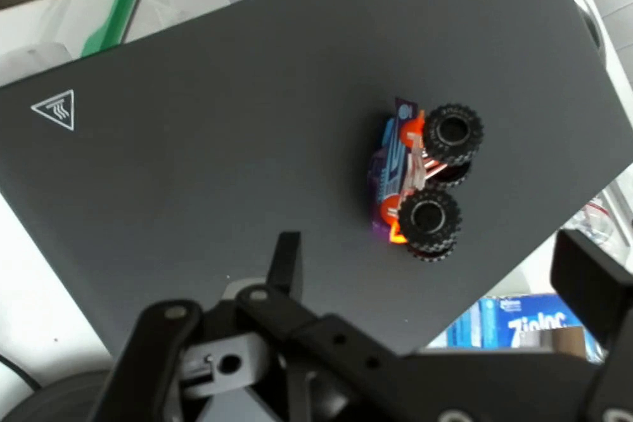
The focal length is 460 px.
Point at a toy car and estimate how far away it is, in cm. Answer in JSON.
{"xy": [430, 144], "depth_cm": 20.3}
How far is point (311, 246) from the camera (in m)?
0.22
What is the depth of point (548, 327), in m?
0.43
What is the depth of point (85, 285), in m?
0.18
